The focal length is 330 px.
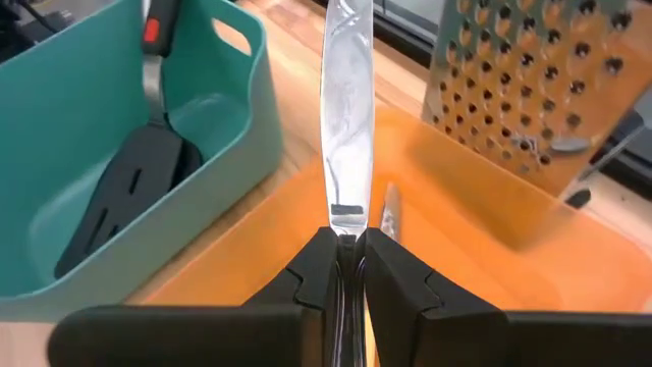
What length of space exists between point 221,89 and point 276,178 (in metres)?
0.13

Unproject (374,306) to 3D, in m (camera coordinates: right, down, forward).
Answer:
(0.014, 0.033, 0.090)

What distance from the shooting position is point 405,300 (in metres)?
0.07

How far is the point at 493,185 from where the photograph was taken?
221 millimetres

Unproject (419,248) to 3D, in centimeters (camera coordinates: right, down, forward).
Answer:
(7.3, 4.8, 25.2)

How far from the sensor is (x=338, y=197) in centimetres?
11.1

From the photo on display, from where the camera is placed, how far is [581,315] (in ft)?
0.12

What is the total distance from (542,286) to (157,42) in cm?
35.1

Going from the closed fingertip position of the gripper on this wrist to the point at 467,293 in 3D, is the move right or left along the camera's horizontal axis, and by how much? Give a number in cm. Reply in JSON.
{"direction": "right", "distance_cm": 1.8}

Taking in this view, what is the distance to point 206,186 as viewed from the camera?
24.2 cm

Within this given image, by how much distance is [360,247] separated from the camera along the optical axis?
0.10 metres

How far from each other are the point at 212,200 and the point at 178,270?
0.230 ft

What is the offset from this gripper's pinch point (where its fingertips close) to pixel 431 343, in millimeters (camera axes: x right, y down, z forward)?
(8, 8, -54)

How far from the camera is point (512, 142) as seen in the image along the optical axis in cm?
19.7

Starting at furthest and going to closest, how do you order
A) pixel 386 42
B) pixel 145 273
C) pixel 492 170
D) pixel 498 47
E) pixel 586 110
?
pixel 386 42, pixel 145 273, pixel 492 170, pixel 498 47, pixel 586 110

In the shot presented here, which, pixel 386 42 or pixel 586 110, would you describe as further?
pixel 386 42

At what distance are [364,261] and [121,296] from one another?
0.23 metres

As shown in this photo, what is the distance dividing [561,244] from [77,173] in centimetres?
41.6

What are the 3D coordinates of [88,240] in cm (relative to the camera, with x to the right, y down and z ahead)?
(-20.1, 4.7, 28.0)

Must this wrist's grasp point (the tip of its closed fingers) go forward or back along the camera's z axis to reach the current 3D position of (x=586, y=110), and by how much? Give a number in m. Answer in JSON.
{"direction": "forward", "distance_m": 0.041}

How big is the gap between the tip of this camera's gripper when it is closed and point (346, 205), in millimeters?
12

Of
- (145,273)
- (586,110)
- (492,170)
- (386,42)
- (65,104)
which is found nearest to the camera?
(586,110)

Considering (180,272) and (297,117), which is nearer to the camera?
(180,272)

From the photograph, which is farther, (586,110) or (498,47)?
(498,47)

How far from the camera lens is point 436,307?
0.194 feet

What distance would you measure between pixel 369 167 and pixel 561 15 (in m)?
0.11

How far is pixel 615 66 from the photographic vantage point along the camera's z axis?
13.1 cm
